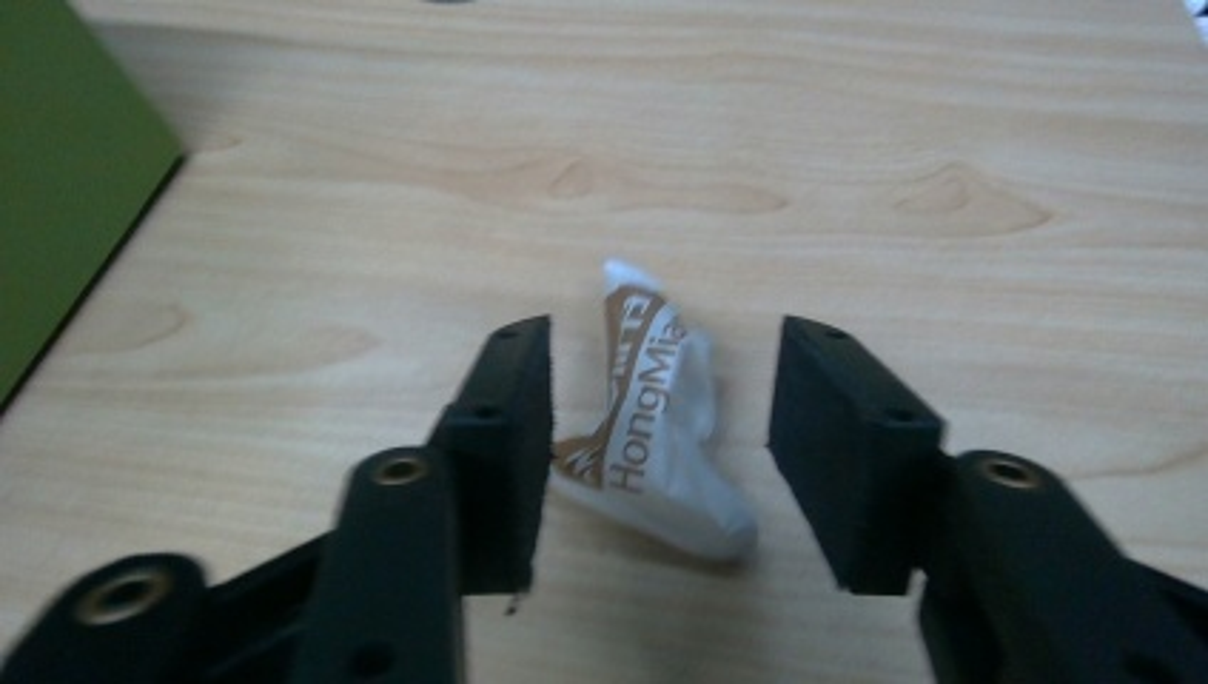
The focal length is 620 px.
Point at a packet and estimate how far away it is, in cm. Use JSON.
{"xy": [636, 471], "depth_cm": 11.2}
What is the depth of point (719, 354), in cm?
14.3
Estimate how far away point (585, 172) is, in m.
0.175
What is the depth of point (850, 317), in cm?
14.7
